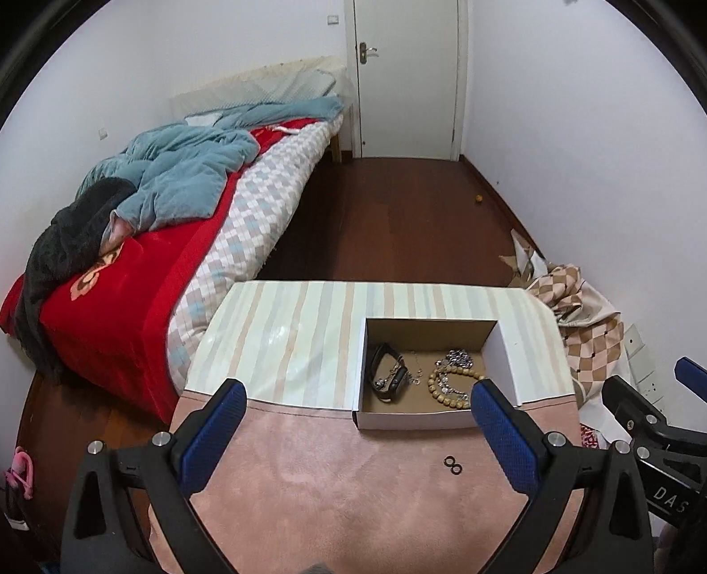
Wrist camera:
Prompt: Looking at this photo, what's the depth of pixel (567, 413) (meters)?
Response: 0.268 m

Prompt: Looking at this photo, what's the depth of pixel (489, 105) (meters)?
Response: 1.371 m

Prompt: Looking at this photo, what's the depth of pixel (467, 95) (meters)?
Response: 1.681 m

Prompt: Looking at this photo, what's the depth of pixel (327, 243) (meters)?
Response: 1.301 m

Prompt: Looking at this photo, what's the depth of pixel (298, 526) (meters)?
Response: 0.208 m

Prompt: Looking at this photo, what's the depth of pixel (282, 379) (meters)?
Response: 0.343 m

